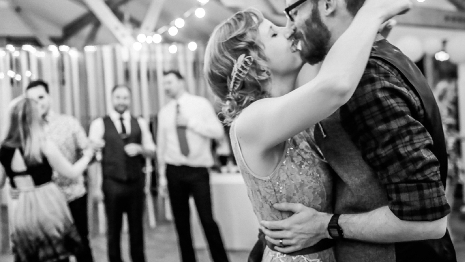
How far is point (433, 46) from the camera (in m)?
5.922
